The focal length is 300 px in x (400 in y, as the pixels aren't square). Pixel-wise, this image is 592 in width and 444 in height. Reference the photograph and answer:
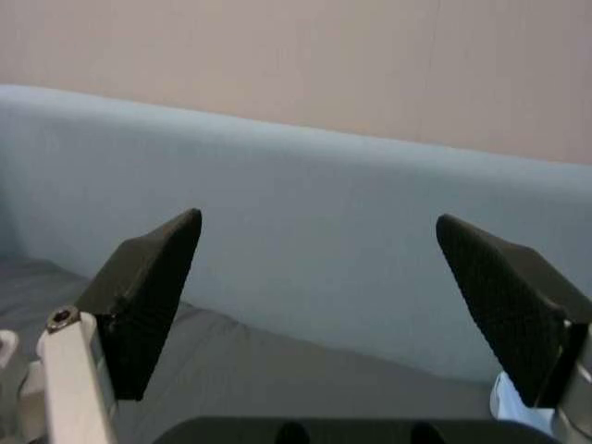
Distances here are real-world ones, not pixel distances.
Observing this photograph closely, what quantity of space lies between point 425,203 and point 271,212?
13.20 inches

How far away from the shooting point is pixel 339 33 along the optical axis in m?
0.691

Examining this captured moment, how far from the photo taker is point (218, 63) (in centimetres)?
75.8

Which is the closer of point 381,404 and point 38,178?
point 381,404

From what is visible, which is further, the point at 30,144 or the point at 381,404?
the point at 30,144

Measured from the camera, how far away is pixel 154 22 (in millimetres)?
763

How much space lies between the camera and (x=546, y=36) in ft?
2.030

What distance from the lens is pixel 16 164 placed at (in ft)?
2.657

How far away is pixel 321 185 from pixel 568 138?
1.804ft

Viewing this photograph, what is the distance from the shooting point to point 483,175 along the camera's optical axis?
1.974 ft

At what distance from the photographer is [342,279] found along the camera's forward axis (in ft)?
2.280

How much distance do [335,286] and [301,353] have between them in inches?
5.52

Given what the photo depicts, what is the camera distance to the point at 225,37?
2.425 ft

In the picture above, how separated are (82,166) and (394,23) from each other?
31.87 inches

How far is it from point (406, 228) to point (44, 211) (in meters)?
0.955

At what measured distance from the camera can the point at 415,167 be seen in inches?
24.38

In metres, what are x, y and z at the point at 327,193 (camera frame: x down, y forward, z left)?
(-0.049, 0.661, -0.076)

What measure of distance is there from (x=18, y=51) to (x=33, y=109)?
223mm

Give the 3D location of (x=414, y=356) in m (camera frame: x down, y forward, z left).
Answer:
(0.233, 0.697, -0.284)

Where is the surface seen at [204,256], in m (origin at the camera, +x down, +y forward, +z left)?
(0.063, 0.755, 0.222)
